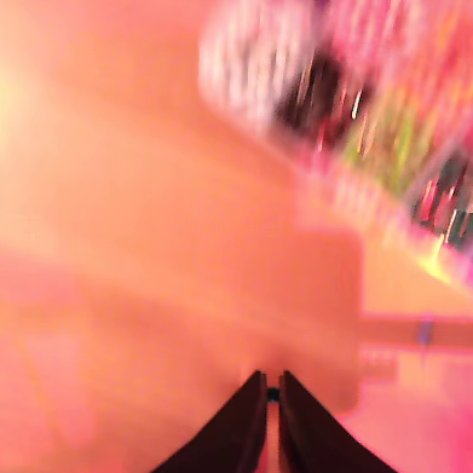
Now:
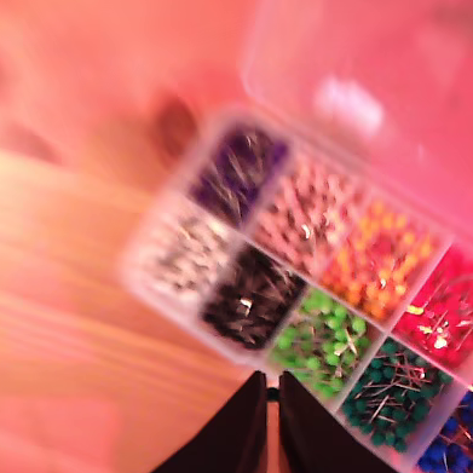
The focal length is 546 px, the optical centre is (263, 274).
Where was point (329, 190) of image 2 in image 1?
out of view
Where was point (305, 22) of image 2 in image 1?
out of view
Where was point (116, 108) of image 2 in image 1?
out of view
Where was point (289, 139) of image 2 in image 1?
out of view
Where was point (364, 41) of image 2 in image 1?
out of view
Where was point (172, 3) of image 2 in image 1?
out of view
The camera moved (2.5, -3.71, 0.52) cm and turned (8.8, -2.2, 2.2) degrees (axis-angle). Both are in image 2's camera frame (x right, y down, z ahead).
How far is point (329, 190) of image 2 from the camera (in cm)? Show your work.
In image 1: out of view, so can't triangulate
Depth ≈ 16.4 cm
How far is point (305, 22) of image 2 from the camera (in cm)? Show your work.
In image 1: out of view, so can't triangulate
Depth ≈ 17.2 cm
